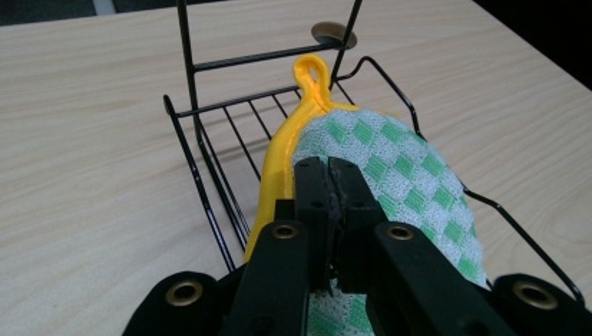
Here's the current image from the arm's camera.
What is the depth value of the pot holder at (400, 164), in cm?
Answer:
14.4 centimeters
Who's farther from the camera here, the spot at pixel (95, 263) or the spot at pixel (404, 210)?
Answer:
the spot at pixel (95, 263)
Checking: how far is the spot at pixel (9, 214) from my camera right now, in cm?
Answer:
17.4 centimeters
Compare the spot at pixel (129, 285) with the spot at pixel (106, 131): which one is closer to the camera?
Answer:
the spot at pixel (129, 285)
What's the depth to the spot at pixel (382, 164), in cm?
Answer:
14.1 centimeters
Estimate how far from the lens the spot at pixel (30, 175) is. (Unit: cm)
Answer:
18.8 centimeters
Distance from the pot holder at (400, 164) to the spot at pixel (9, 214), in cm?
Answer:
21.4 centimeters
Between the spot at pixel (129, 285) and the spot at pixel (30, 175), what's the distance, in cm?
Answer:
9.6 centimeters
